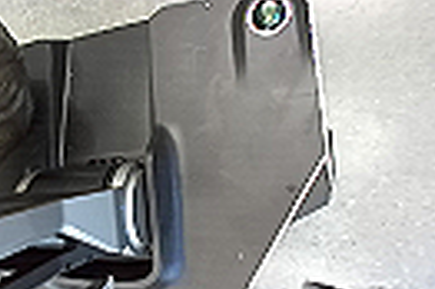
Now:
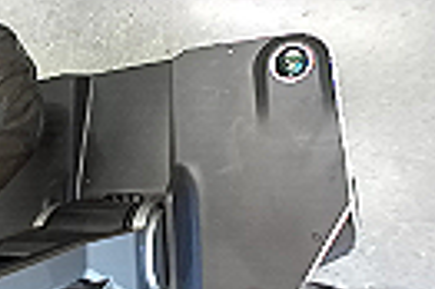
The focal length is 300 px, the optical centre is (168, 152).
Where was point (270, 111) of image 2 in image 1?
[248, 66]
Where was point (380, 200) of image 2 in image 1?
[361, 156]
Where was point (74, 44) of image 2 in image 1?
[52, 10]
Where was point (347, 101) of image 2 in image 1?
[330, 57]
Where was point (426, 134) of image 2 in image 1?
[407, 88]
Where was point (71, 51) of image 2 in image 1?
[49, 17]
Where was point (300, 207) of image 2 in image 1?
[277, 161]
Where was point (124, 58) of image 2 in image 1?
[104, 22]
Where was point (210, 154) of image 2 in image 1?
[189, 113]
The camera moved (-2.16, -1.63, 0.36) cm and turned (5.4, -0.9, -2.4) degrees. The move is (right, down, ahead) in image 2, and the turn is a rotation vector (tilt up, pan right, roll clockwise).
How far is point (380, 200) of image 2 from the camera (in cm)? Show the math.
Match in image 1: (361, 156)
Lens distortion: small
Without the rotation = (361, 156) rotated by (-5.4, 0.9, 2.4) degrees = (368, 193)
Parallax in x = 368 − 380 = -12 px
Pixels from centre = 368 − 168 = 200 px
Depth = (focal length × move right − pixels from centre × move ahead) / parallax = (300 × (-2.16) − 200 × 0.36) / (-12) = (-648 − 72) / (-12) = -720 / (-12) = 60.0 cm
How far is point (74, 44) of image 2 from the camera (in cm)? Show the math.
Match in image 1: (52, 10)
Lens distortion: small
Without the rotation = (52, 10) rotated by (-5.4, 0.9, 2.4) degrees = (67, 40)
Parallax in x = 67 − 74 = -7 px, too small to triangulate
Estimated depth ≈ 85.0 cm
